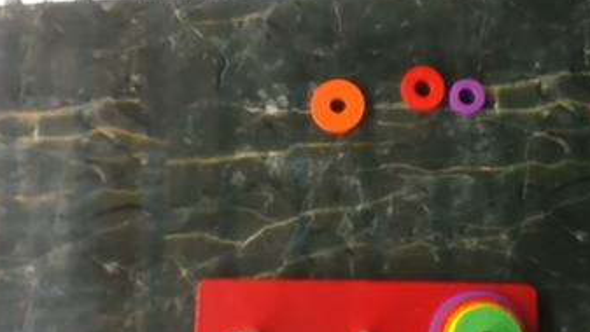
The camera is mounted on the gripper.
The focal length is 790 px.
<question>Find the distance between the point at (449, 32) and the camera. (in millimetres) Just the number.</question>
<answer>447</answer>
<question>At what distance from the camera does the point at (275, 46) appear, in millimetres? Just the number.</question>
<answer>456</answer>
<question>If you measured straight from the point at (449, 32) to the point at (291, 117) with a ruler, what would you get, in millimetres? Just the number.</question>
<answer>103</answer>
<question>Estimate how far from the lens the point at (463, 233) is. (in millimetres) Just the number.</question>
<answer>429</answer>
<question>What depth would a depth sensor at the camera report for the point at (480, 44), in millimetres? Just the number.</question>
<answer>444</answer>
<question>Checking: how far is the point at (408, 28) from my camera right now, in millimetres? Just the number.</question>
<answer>450</answer>
<question>distance from camera to the point at (454, 35), in millimetres? Just the number.</question>
<answer>446</answer>
<question>So how far away from us is the point at (291, 117) in this picture, in millimetres? Just the number.</question>
<answer>448</answer>
